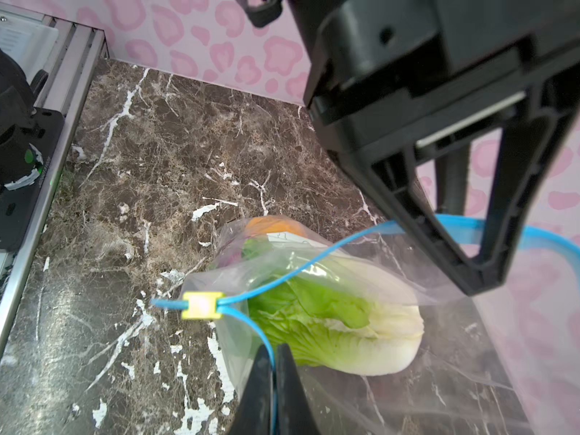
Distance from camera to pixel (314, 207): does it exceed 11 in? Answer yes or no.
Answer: Yes
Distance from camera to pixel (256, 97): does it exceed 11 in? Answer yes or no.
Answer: Yes
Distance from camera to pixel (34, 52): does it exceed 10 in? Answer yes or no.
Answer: Yes
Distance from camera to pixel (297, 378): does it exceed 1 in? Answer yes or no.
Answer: Yes
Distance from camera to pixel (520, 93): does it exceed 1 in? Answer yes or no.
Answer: Yes
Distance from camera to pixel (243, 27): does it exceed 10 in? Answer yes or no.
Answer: Yes
